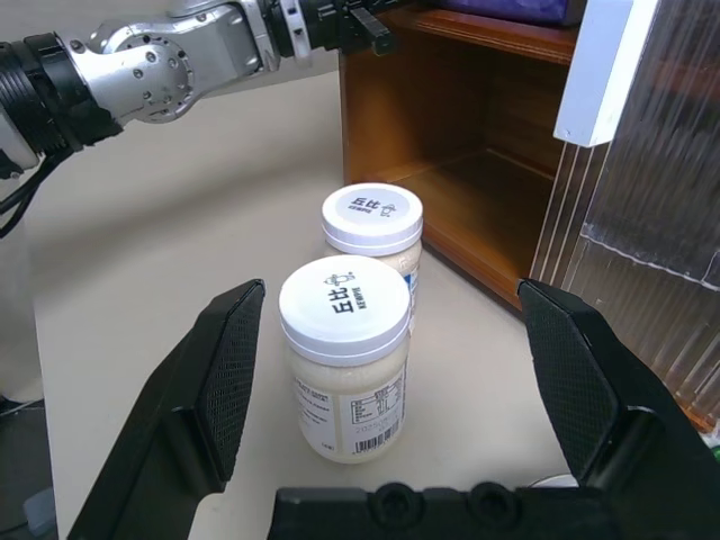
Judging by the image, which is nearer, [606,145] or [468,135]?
[606,145]

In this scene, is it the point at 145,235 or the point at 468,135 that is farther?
the point at 468,135

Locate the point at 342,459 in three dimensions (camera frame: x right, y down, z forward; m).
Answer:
(-0.006, 0.096, 0.218)

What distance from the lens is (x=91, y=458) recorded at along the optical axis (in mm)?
234

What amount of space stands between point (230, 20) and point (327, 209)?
5.11 inches

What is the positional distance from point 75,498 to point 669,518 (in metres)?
0.252

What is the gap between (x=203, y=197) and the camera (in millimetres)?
442

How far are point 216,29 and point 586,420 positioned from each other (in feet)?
0.906

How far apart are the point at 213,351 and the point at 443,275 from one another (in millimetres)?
280

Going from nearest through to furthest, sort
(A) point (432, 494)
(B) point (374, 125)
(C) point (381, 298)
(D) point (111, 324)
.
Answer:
(A) point (432, 494)
(C) point (381, 298)
(D) point (111, 324)
(B) point (374, 125)

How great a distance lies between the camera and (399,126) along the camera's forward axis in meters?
0.403

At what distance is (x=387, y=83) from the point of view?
372mm

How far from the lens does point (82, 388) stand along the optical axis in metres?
0.269

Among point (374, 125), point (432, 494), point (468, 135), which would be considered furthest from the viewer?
point (468, 135)

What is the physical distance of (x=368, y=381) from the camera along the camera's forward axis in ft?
0.612

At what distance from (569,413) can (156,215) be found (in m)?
0.413

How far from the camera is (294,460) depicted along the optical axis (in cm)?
22.9

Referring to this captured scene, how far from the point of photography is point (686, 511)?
60mm

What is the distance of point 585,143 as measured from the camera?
0.648 feet

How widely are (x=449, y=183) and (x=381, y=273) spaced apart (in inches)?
9.45

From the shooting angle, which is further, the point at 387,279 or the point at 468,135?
the point at 468,135

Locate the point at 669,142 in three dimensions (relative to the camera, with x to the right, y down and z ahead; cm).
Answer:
(13.4, -5.3, 18.7)

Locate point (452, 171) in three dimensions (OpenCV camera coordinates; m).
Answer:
(0.097, -0.094, 0.439)
